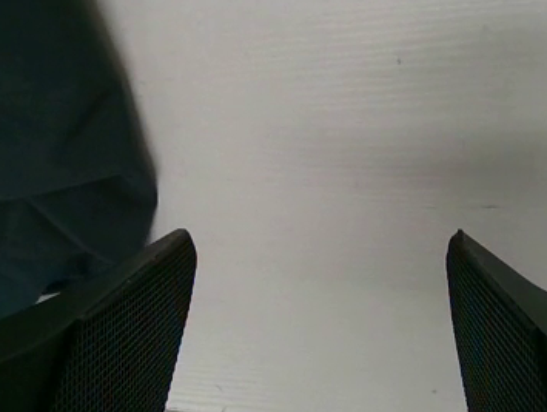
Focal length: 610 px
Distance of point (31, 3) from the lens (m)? 0.280
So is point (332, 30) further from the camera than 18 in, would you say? No.
